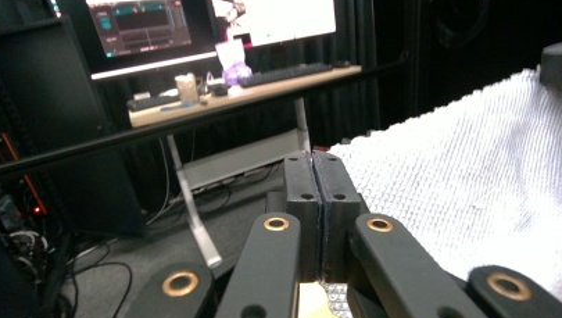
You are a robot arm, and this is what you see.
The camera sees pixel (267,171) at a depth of 221 cm.
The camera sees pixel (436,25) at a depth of 133 cm.
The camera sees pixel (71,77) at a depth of 119 cm.
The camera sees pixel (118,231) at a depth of 147 cm.
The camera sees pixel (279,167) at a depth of 225 cm.
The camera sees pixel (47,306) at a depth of 117 cm.
